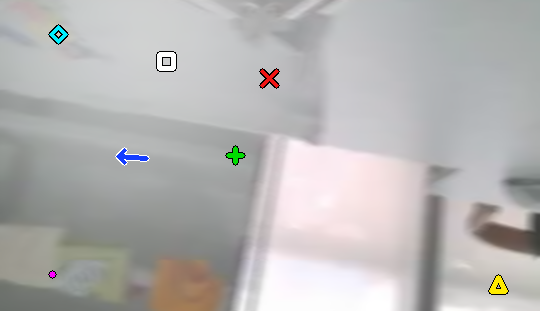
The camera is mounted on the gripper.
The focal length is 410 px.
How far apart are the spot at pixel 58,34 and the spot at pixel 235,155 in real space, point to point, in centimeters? 75.6 centimetres
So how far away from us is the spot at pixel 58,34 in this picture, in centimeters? 44.4 centimetres
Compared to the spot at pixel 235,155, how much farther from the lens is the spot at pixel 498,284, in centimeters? 48.4 centimetres
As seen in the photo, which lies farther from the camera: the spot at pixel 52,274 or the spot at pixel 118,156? The spot at pixel 118,156
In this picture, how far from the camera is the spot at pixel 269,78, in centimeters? 45.0 centimetres
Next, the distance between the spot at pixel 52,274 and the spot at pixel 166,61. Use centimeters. 91.8 centimetres
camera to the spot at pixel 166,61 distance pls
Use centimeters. 46.1 centimetres
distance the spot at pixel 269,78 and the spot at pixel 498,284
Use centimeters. 164.9 centimetres
